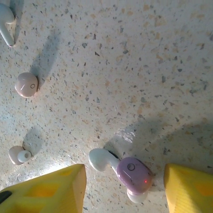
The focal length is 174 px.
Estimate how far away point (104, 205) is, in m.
0.130
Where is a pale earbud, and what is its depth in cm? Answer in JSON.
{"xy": [18, 155], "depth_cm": 17.6}
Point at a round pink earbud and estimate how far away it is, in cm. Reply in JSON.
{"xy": [26, 84], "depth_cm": 13.9}
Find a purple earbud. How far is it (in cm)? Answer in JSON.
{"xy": [134, 174], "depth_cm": 9.7}
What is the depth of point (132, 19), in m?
0.088
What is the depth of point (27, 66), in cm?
15.3
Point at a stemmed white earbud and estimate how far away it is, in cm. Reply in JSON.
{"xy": [4, 18], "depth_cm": 14.2}
